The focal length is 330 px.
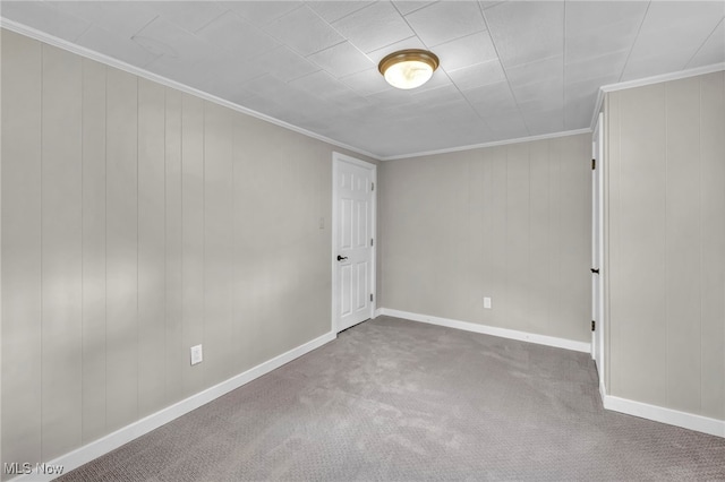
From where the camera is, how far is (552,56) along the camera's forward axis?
6.10ft

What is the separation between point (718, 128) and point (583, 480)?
7.12 ft

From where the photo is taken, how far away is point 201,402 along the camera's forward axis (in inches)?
94.0

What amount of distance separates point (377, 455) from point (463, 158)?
3238 mm

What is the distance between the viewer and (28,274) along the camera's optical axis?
163 centimetres

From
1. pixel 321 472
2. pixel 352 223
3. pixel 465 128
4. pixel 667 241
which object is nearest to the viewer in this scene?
pixel 321 472

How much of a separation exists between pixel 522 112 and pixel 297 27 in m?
2.04

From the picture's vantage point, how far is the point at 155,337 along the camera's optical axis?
2146mm

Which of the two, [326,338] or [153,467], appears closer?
[153,467]

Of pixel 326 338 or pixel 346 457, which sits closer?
pixel 346 457

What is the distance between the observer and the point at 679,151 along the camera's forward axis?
2.11 m

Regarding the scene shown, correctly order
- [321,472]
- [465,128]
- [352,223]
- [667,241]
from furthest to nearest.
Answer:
[352,223]
[465,128]
[667,241]
[321,472]

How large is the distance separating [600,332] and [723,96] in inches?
67.2

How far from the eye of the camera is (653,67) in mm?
1995

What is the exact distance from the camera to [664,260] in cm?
216

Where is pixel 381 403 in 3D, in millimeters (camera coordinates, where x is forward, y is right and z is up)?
(2412, 135, -1174)

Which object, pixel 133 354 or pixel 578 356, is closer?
pixel 133 354

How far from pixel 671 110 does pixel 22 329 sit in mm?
3850

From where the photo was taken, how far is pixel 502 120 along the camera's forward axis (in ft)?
9.81

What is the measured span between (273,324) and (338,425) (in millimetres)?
1144

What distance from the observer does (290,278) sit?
10.4 feet

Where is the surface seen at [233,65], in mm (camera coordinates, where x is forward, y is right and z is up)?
(1963, -755, 1035)

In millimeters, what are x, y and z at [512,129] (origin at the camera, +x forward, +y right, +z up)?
(3262, 1465, 1089)
